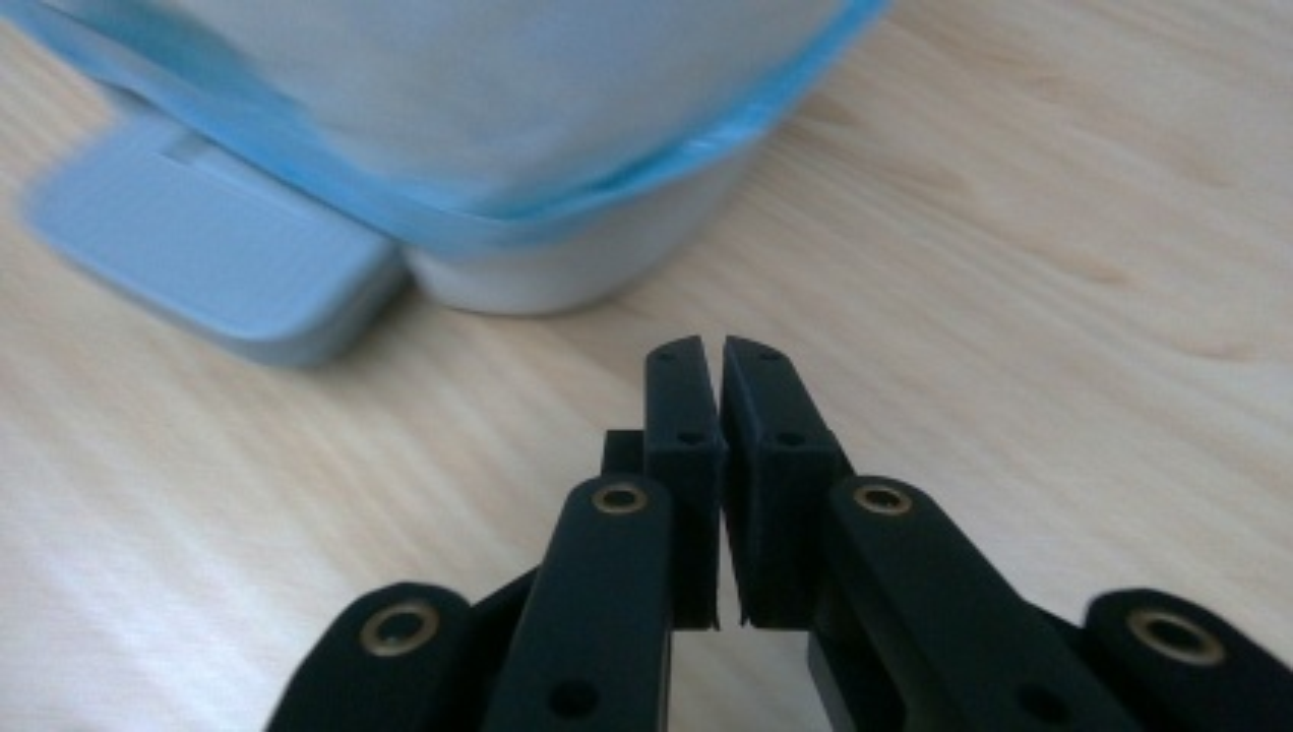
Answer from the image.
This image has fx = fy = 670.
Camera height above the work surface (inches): 5
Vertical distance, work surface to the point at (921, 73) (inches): 0
